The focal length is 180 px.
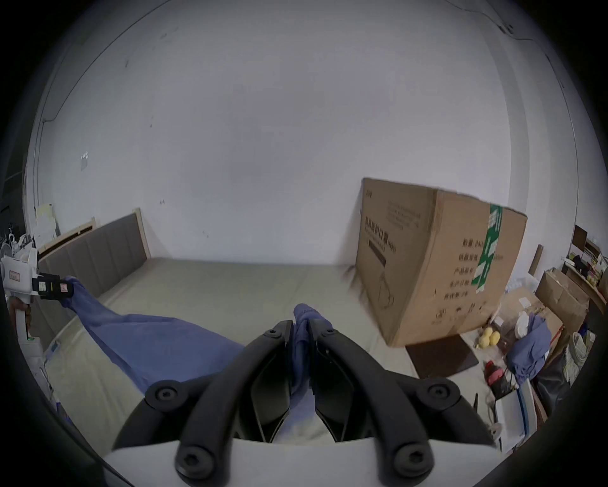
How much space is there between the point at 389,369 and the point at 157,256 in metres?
1.609

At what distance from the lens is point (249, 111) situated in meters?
0.770

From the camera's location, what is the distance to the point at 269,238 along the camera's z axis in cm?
102.6

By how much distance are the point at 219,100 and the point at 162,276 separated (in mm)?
1080

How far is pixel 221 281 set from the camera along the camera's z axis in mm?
831

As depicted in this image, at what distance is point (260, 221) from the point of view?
0.994 meters

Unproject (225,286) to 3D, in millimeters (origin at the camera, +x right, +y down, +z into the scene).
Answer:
(-376, 201, 796)

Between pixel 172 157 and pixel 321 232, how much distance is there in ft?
3.549

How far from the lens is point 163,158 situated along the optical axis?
877 millimetres

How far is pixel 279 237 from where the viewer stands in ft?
3.336

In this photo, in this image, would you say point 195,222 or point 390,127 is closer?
point 390,127

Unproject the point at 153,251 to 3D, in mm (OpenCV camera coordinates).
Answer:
(-1198, 62, 1109)

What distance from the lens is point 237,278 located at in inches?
34.04

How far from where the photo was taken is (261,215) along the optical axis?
98.0 centimetres

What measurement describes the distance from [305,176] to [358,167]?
10.97 inches

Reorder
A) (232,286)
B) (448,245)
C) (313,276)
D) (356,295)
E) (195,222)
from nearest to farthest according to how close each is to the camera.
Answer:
(448,245)
(356,295)
(232,286)
(313,276)
(195,222)

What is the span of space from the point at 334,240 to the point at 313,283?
29.4cm

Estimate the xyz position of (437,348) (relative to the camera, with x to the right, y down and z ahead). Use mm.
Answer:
(434, 342, 416)

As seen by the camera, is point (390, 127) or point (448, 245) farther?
point (390, 127)

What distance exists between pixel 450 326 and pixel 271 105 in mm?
1243

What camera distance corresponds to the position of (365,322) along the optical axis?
0.578 meters

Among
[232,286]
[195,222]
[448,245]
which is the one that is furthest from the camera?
[195,222]

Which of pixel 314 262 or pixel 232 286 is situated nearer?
pixel 232 286
